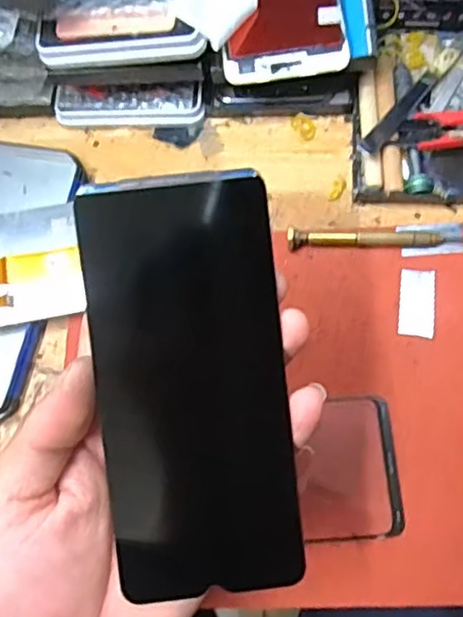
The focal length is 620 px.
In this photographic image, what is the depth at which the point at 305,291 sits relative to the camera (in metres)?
0.365

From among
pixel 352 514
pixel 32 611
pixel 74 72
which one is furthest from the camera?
pixel 74 72

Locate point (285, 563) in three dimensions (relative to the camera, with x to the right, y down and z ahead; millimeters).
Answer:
(21, 96, 242)

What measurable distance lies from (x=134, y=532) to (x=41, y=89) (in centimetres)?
29.4

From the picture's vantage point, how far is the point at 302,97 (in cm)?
39.9

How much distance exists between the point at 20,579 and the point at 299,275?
0.700 ft

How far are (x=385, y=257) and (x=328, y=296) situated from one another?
0.137 feet

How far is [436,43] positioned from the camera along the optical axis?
15.84 inches

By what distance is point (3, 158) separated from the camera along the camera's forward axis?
41.5 centimetres

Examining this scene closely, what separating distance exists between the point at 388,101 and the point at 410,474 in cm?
22.6

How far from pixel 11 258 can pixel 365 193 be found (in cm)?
21.7

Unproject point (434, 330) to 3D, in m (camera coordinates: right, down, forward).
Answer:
(0.116, 0.012, 0.349)

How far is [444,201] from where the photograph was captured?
37.1 cm

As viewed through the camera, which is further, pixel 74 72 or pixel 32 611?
pixel 74 72

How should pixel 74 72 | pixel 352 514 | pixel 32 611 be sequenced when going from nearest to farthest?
pixel 32 611
pixel 352 514
pixel 74 72

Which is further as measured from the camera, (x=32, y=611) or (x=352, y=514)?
(x=352, y=514)

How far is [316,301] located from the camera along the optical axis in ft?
1.189

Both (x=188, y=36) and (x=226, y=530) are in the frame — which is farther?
(x=188, y=36)

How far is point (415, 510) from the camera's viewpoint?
32.5 cm

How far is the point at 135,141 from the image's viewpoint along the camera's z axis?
0.412 metres

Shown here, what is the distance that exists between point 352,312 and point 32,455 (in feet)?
0.646

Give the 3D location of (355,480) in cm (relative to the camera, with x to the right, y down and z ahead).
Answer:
(6.6, 9.0, 33.1)

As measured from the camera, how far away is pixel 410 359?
346mm
